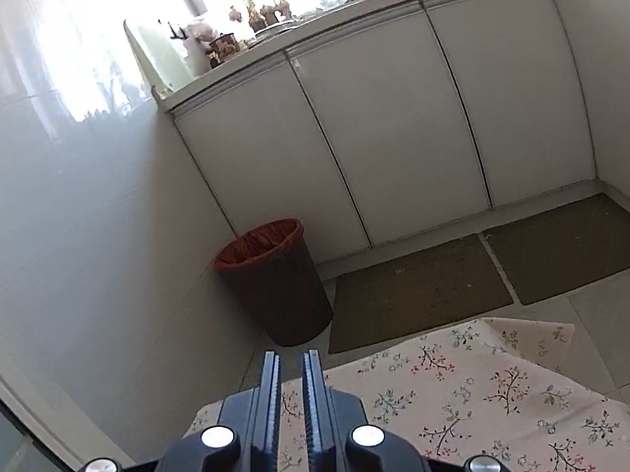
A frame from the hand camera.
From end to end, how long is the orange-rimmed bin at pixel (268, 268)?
Roughly 0.374 meters
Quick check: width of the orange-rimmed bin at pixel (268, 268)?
Roughly 0.231 meters
